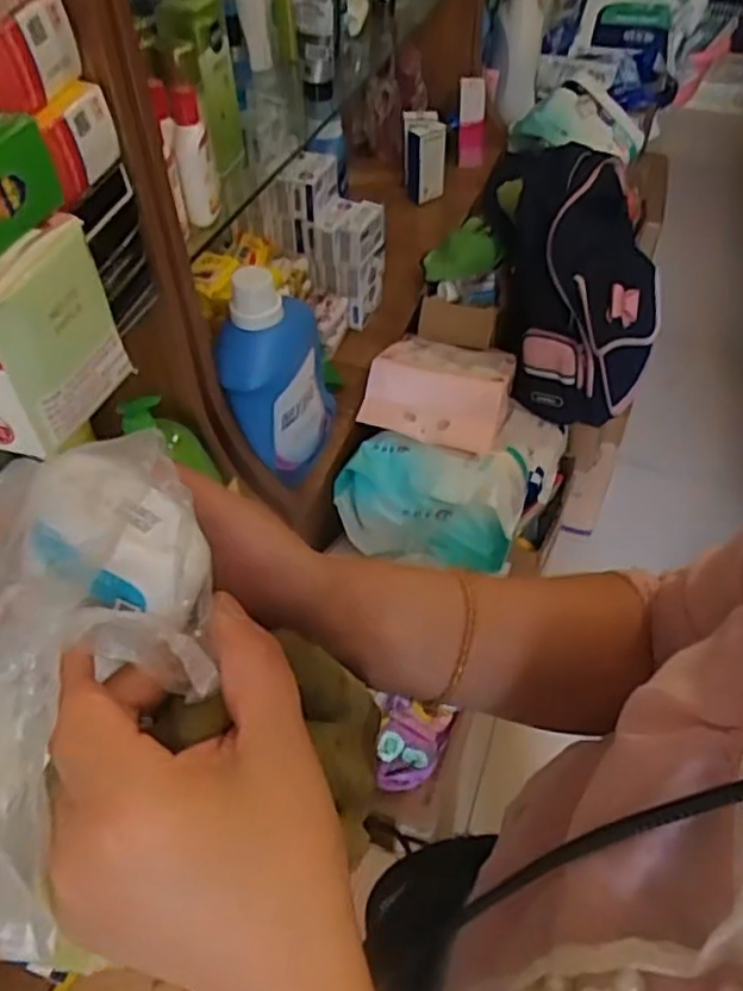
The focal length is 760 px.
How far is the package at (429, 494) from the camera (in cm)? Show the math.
Edges: (333, 486), (521, 516)
Physical size: about 28.2 cm
Size in pixels = sqrt((521 - 333)^2 + (516 - 486)^2) = 190 px
Depth = focal length * physical size / size in pixels = 760 * 28.2 / 190 = 112.8 cm
